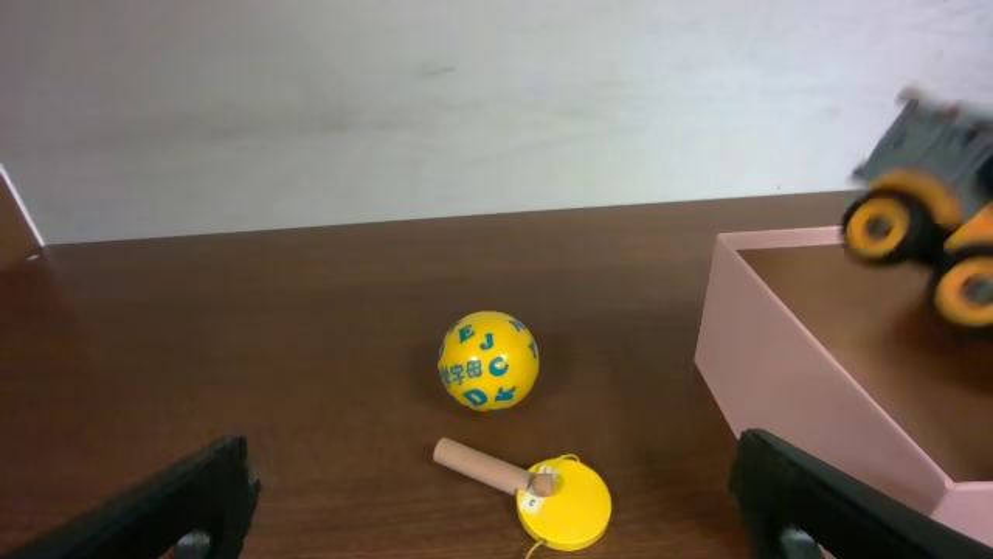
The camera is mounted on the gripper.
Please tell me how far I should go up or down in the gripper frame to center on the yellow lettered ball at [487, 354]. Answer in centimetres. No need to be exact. Go 11 cm down.
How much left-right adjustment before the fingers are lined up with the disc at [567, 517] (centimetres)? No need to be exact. Something like 4 cm right.
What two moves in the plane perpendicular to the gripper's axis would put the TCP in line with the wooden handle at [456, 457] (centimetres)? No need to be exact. Move 2 cm left and 14 cm down.
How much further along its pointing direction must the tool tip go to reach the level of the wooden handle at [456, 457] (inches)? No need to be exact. 6 in.
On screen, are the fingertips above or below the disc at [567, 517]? The fingertips appear above the disc at [567, 517] in the picture.
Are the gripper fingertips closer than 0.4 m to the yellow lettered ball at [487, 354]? yes
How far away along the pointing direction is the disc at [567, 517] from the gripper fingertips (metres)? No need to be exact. Something like 0.11 m.
